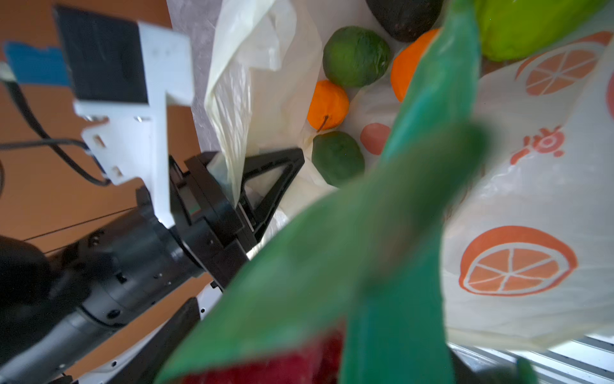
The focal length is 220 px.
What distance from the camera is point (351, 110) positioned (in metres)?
0.294

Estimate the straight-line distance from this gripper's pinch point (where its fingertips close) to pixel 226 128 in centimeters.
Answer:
9.8

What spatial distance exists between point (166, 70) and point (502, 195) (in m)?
0.205

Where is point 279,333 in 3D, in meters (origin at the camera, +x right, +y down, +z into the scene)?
(-0.006, 0.043, 0.067)

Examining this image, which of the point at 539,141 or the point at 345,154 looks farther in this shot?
the point at 345,154

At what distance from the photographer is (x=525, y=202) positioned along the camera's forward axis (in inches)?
5.35

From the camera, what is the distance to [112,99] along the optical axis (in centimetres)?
9.0

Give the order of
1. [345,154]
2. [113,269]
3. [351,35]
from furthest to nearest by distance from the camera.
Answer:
1. [345,154]
2. [351,35]
3. [113,269]

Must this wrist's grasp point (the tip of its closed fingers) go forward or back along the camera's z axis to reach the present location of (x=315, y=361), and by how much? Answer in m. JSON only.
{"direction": "back", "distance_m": 0.033}

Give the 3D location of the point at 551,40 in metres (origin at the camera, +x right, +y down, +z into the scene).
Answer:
(0.158, -0.085, 0.135)

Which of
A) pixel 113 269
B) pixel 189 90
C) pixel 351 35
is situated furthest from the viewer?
pixel 351 35

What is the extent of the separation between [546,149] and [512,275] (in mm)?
92

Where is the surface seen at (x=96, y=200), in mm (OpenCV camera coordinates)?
(-479, 33, 505)

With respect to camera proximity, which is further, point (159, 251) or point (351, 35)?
point (351, 35)

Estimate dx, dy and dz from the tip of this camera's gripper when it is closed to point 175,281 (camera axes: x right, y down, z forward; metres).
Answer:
(-0.081, 0.008, 0.046)

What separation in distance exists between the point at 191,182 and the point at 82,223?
0.562m

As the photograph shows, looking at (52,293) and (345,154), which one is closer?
(52,293)

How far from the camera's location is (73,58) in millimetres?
80

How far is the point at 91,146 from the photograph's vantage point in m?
0.103

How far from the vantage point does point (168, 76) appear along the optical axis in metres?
0.097

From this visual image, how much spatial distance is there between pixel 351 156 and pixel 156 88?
8.55 inches

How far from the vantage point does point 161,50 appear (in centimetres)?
9.3

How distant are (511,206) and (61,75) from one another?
0.811 feet

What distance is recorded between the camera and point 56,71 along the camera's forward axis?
3.36 inches

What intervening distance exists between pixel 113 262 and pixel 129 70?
99 millimetres

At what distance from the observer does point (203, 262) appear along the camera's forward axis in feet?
0.415

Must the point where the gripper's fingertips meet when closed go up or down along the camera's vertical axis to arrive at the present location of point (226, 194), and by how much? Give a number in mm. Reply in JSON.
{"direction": "up", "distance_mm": 45}
